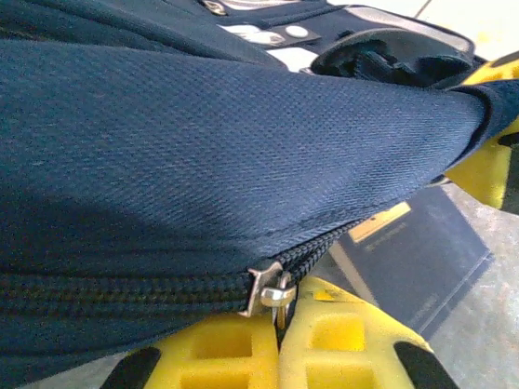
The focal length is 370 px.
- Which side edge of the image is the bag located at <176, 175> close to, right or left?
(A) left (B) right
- (A) left
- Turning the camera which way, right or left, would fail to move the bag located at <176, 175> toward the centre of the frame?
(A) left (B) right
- (B) right
